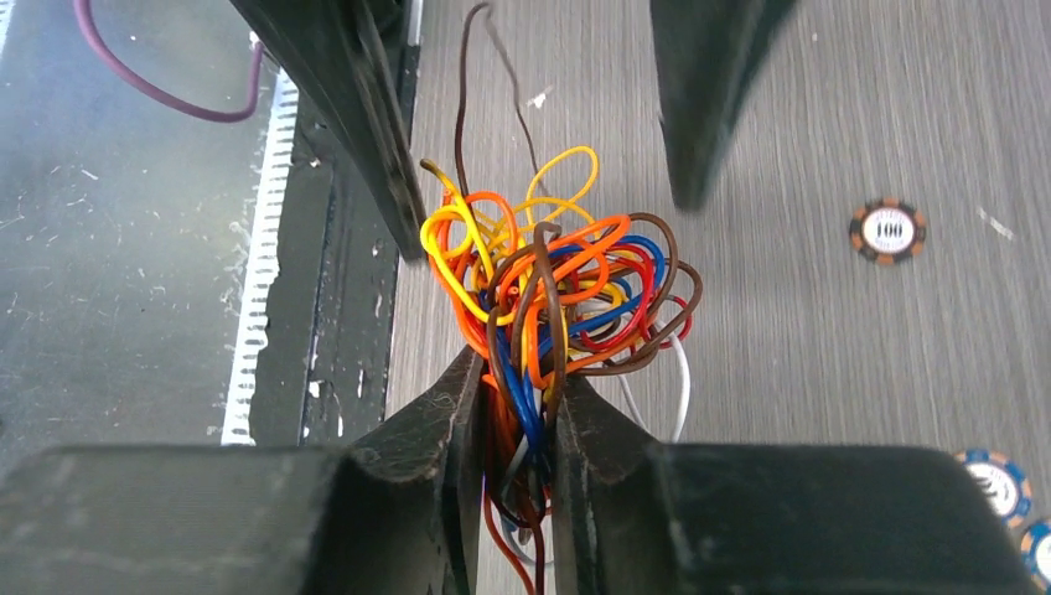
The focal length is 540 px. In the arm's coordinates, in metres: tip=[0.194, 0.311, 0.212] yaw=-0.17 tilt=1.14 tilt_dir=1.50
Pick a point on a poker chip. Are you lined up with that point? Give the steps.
Poker chip: pixel (888, 223)
Where the gripper would land if lowered vertically: (517, 359)
Offset right in the image ≈ 0.182 m
Offset up in the image ≈ 0.103 m
Image right, in the arm's axes = (cos(yaw), sin(yaw)) = (cos(-0.17), sin(-0.17)) = (0.986, -0.169)
Image up, in the arm's axes = (-sin(yaw), cos(yaw)) = (0.169, 0.986)
Move = offset right * image right + offset up * image up = 0.182 * (0.986, -0.169) + 0.103 * (0.169, 0.986) = (0.197, 0.071) m
New position = tip + move = (0.194, 0.311) + (0.197, 0.071) = (0.391, 0.382) m
Length of the move = sqrt(0.197^2 + 0.071^2) = 0.209 m
Lined up (within 0.02 m)? 0.209 >= 0.02, so no
